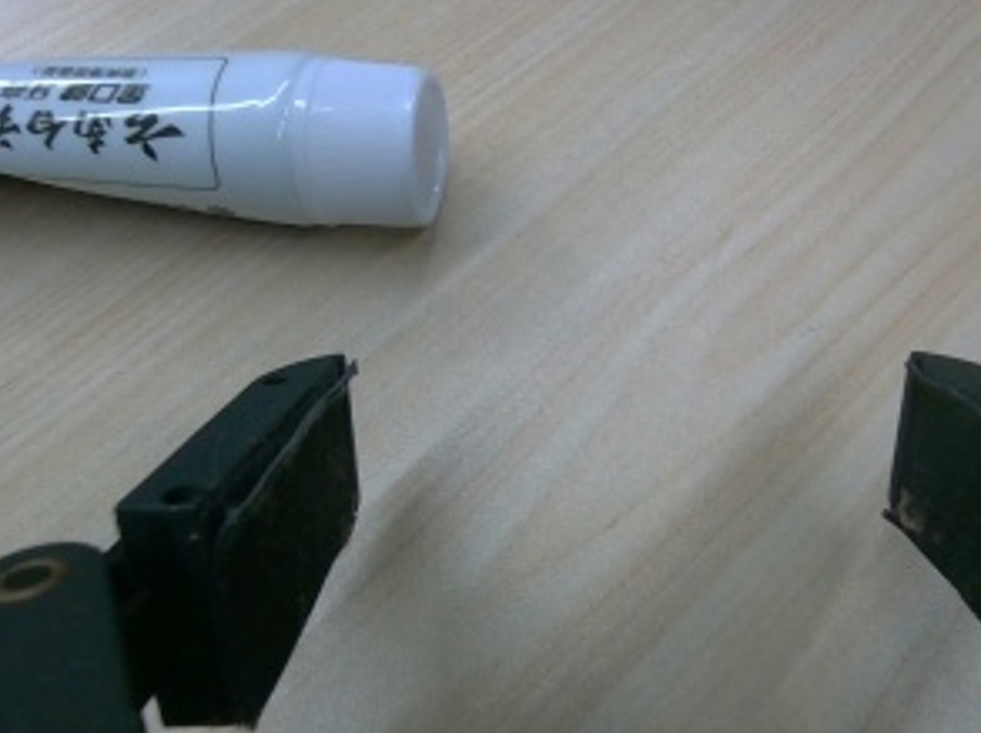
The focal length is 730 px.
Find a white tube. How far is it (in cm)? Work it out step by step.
Pixel: (269, 135)
Opposite edges: (151, 198), (155, 58)
Size in the image = √((155 − 151)² + (198 − 58)²) = 140 px
Actual size ≈ 2.3 cm
Distance from the camera = focal length × actual size / size in the image = 730 × 2.3 / 140 = 12.0 cm
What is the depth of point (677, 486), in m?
0.114
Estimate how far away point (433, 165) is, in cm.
12.6
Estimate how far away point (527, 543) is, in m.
0.110
